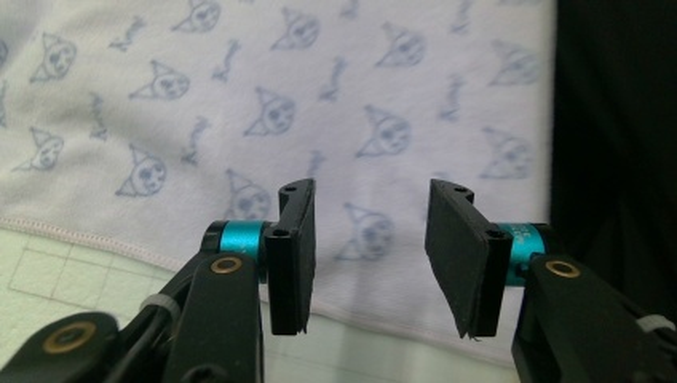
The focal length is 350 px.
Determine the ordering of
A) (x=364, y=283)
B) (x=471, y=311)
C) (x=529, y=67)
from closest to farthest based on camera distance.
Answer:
(x=471, y=311) → (x=364, y=283) → (x=529, y=67)

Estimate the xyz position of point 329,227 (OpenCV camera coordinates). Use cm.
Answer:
(-0.4, 1.7, 16.7)

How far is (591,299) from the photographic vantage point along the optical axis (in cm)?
6.2

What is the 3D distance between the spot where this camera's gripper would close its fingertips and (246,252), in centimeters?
4.5

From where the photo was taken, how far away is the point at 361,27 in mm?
195

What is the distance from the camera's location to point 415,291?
15.6 cm

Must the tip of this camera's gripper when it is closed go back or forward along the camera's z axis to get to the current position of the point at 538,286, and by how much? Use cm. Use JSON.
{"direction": "back", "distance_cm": 4.7}

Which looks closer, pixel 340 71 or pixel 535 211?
pixel 535 211

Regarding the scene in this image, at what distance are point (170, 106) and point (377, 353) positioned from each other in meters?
0.166

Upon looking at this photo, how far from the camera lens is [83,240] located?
0.174 meters

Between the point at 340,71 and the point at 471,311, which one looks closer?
the point at 471,311

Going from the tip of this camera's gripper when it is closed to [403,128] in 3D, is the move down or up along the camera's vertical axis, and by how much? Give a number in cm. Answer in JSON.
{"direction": "up", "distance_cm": 4.0}

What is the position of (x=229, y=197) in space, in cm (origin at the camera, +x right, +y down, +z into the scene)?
(-5.5, 0.3, 17.4)

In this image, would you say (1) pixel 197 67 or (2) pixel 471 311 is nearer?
(2) pixel 471 311

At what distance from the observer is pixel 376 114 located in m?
0.180

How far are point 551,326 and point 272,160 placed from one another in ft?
0.468

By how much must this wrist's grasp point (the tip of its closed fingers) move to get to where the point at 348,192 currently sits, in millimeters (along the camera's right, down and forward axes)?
(-5, -7, 57)

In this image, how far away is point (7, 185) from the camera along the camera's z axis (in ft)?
0.606

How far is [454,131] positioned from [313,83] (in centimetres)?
7.8

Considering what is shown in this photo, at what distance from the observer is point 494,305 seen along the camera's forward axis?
7.6 centimetres

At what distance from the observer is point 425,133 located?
17.6 cm

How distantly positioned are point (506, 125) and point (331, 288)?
119 millimetres

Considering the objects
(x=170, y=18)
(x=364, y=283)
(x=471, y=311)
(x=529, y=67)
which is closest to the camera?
(x=471, y=311)

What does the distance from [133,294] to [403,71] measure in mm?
177

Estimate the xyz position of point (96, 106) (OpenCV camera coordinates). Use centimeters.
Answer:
(-13.7, -4.8, 19.4)

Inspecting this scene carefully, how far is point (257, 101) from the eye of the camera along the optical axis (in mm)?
186

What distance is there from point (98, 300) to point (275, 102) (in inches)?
5.16
